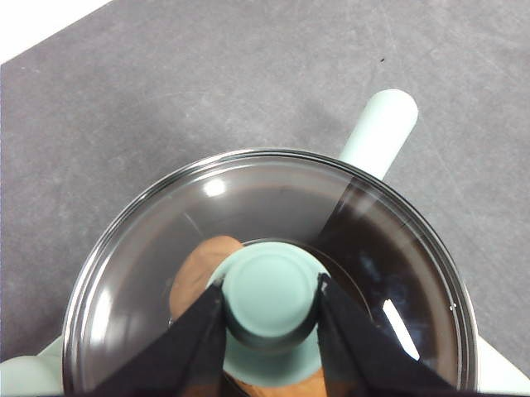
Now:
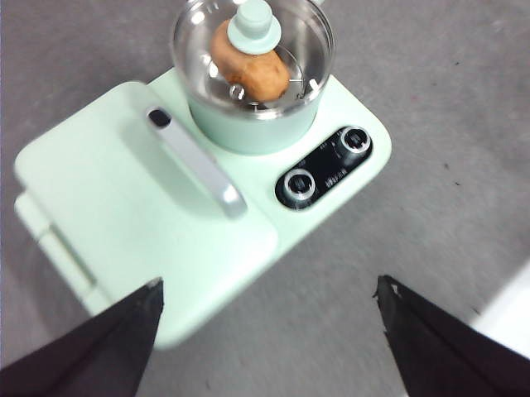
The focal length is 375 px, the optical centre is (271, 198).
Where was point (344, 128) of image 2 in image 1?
out of view
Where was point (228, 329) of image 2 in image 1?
out of view
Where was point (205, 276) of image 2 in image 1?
out of view
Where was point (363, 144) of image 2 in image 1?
out of view
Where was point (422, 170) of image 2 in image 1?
out of view
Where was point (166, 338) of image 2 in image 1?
out of view
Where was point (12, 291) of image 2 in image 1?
out of view
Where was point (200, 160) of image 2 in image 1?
out of view
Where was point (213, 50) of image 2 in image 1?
hidden
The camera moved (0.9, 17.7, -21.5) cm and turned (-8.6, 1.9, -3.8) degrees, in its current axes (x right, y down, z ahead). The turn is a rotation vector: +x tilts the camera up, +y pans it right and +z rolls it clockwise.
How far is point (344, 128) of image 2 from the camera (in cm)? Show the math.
In image 1: out of view, so can't triangulate
Estimated depth ≈ 44.3 cm
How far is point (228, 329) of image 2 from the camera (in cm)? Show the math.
In image 1: out of view, so can't triangulate
Estimated depth ≈ 42.8 cm
